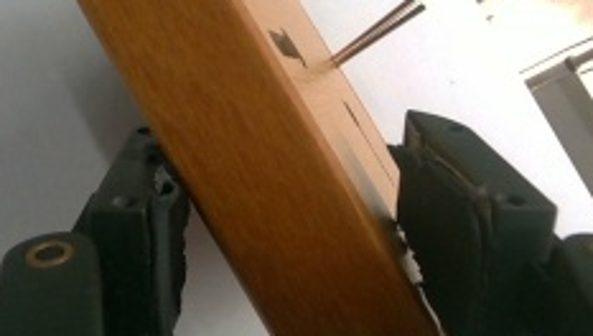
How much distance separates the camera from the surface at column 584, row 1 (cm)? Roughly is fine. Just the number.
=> 416
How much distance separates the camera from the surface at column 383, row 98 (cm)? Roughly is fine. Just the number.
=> 30
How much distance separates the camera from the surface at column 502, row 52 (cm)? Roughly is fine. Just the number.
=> 47
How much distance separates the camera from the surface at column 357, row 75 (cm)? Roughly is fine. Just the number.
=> 29
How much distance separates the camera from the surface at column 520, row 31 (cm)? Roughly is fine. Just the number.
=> 291
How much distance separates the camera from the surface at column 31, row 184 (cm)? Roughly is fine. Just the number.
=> 14
